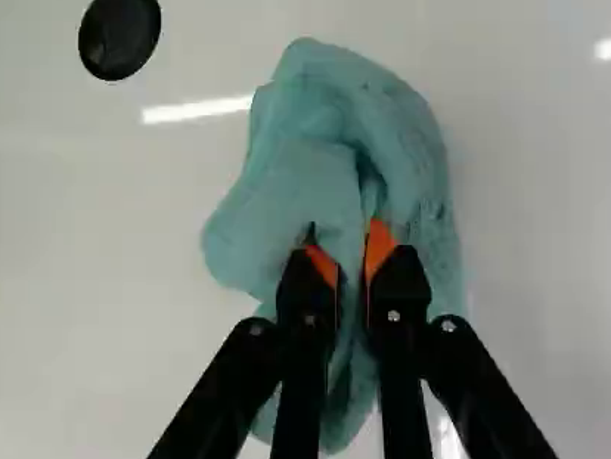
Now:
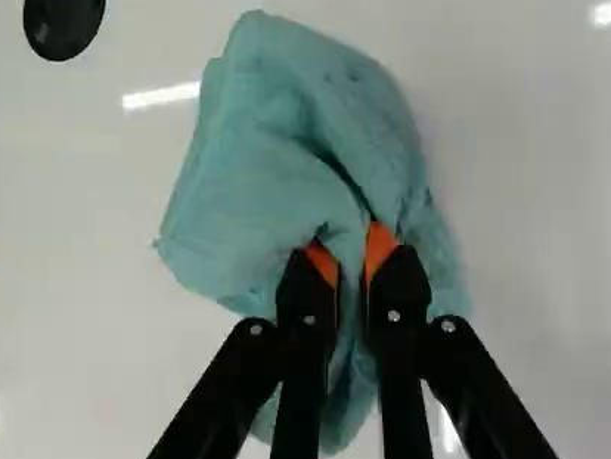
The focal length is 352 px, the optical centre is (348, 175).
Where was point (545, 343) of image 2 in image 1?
[576, 360]
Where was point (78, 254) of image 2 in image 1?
[118, 263]
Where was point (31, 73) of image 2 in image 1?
[84, 90]
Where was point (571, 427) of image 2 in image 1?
[602, 444]
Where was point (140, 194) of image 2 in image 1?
[184, 206]
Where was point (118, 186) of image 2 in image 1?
[163, 199]
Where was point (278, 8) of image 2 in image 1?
[324, 40]
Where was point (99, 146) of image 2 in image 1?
[146, 160]
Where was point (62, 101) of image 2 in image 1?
[112, 116]
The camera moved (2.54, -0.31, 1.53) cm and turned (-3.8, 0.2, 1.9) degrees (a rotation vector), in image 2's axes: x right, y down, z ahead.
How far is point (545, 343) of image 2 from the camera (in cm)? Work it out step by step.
Same point in image 1: (576, 360)
Lens distortion: small
With the camera's turn undone = (576, 360) rotated by (3.8, -0.2, -1.9) degrees = (573, 324)
Shift in x = 573 − 545 = 28 px
Pixels from centre = 573 − 348 = 225 px
Depth = (focal length × move right − pixels from centre × move ahead) / shift = (352 × 2.54 − 225 × 1.53) / 28 = (894.08 − 344.25) / 28 = 549.83 / 28 = 19.6 cm
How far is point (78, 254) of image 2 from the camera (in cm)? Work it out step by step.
Same point in image 1: (118, 263)
Lens distortion: small
With the camera's turn undone = (118, 263) rotated by (3.8, -0.2, -1.9) degrees = (122, 246)
Shift in x = 122 − 78 = 44 px
Pixels from centre = 122 − 348 = -226 px
Depth = (focal length × move right − pixels from centre × move ahead) / shift = (352 × 2.54 − (-226) × 1.53) / 44 = (894.08 − (-345.78)) / 44 = 1239.86 / 44 = 28.2 cm
